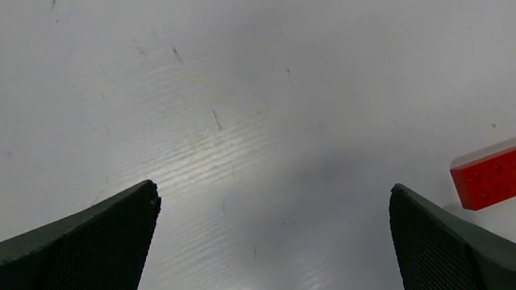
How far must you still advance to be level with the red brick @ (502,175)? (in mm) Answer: 86 millimetres
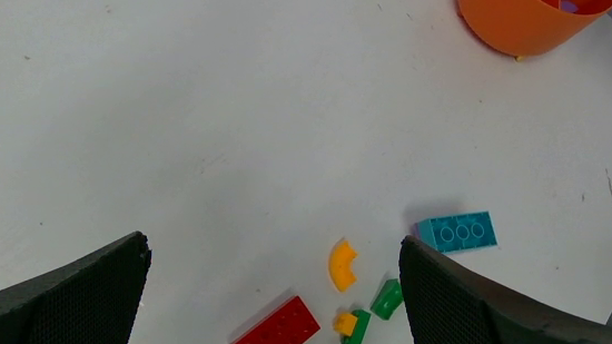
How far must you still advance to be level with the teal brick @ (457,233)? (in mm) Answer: 133 millimetres
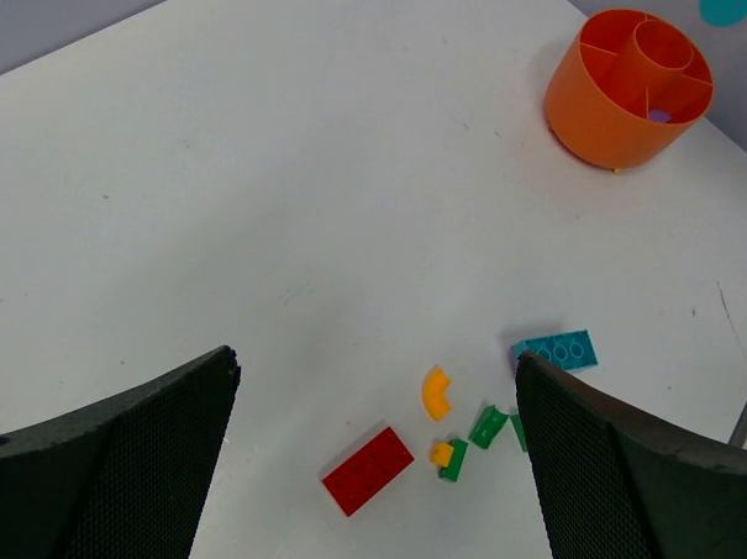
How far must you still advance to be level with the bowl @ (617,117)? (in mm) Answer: 346 millimetres
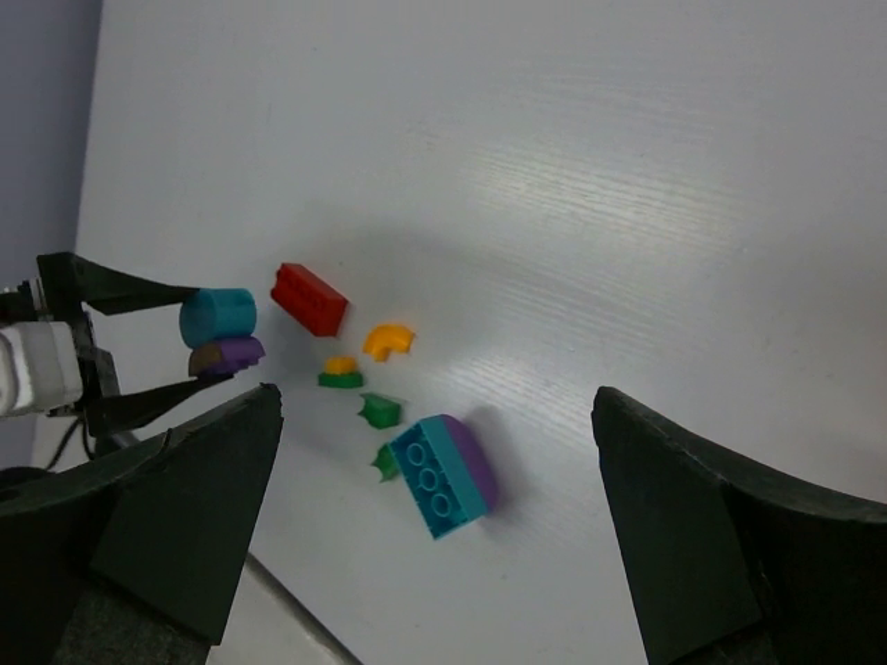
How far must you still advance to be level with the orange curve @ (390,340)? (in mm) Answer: 153 millimetres
